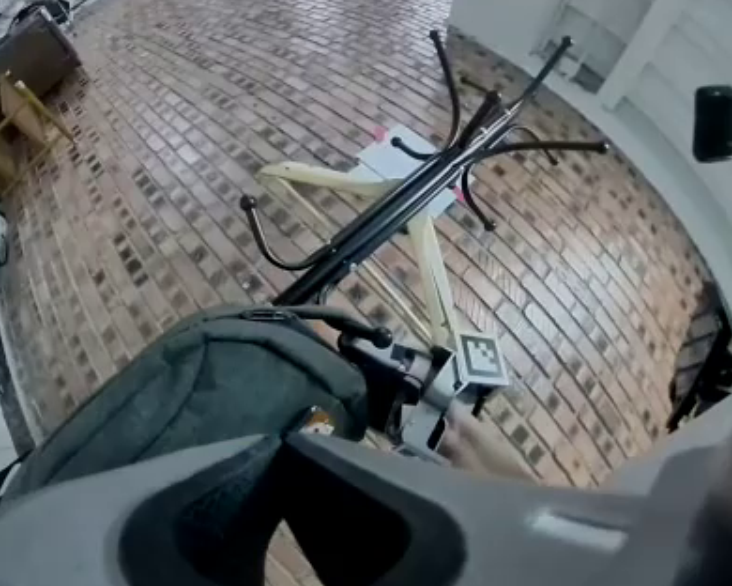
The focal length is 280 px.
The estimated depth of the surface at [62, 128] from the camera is 687 mm.
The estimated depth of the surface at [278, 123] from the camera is 840 mm.
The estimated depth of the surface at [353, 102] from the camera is 898 mm.
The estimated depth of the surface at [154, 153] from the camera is 763 mm.
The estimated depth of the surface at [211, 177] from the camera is 752 mm.
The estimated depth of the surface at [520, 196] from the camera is 851 mm.
